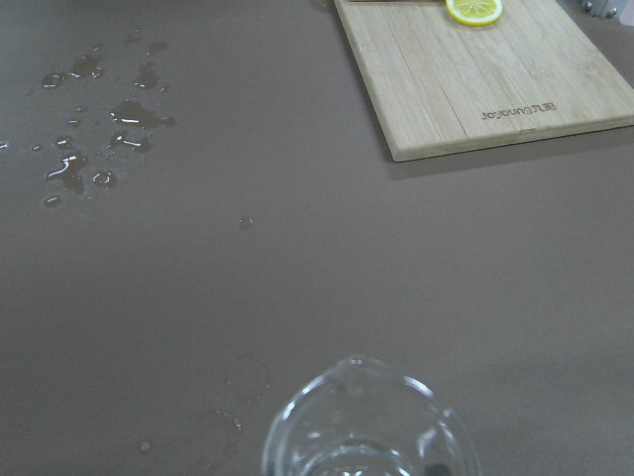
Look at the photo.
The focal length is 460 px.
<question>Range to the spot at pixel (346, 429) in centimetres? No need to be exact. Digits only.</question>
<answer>26</answer>
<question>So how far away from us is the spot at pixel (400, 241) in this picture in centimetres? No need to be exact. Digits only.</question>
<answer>36</answer>
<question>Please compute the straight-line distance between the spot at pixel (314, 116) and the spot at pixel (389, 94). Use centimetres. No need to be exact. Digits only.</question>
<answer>7</answer>
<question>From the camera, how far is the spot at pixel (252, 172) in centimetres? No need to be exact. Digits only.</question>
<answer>40</answer>
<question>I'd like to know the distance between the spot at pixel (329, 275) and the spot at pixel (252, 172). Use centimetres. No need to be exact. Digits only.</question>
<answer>12</answer>
